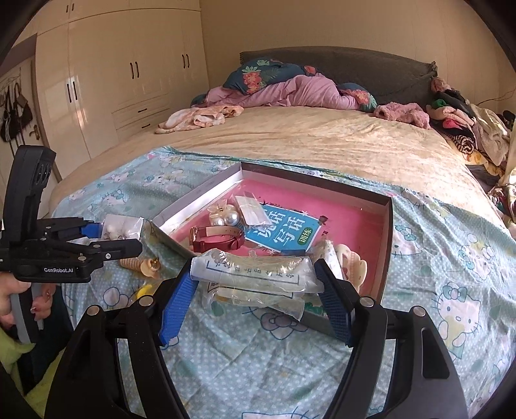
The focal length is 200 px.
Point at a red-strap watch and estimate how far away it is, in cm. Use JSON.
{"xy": [197, 233], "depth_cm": 24.8}
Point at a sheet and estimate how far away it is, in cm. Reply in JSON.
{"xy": [355, 143], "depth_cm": 58.2}
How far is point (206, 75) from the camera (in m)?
2.388
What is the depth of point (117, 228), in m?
0.178
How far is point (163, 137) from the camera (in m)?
0.895
